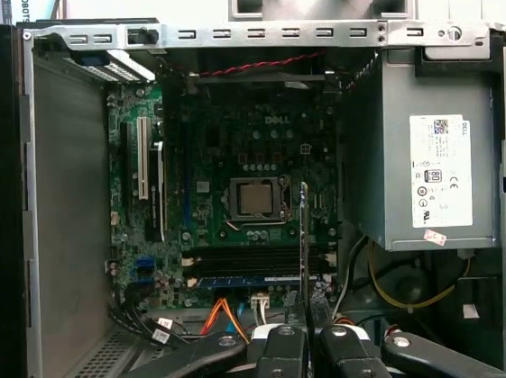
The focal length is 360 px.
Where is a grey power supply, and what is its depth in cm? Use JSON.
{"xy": [420, 163], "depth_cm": 24.7}
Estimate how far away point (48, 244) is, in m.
0.28
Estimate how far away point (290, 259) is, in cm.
37.9
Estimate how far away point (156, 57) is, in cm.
25.9
